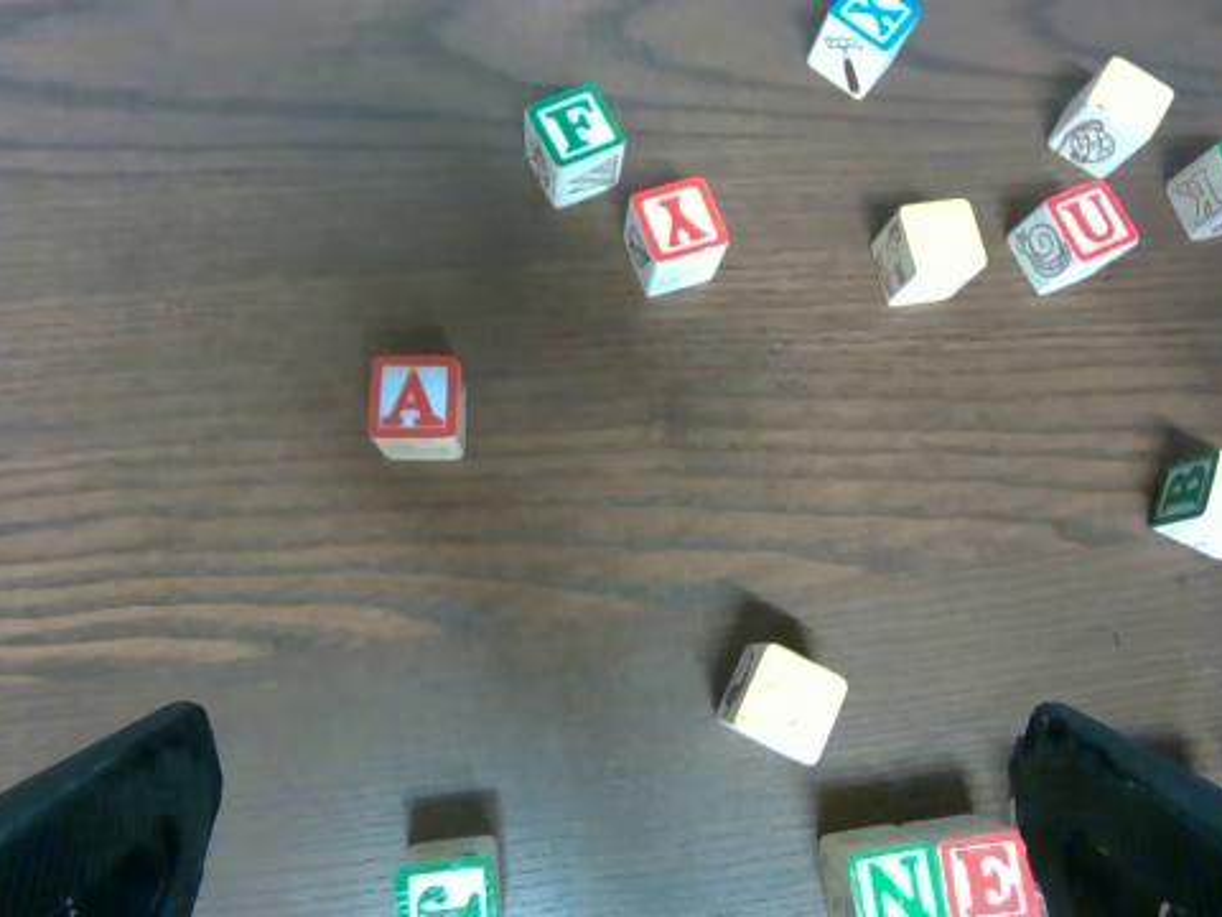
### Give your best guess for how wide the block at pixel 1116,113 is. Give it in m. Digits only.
0.035

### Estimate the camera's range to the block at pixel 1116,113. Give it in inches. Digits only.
13.4

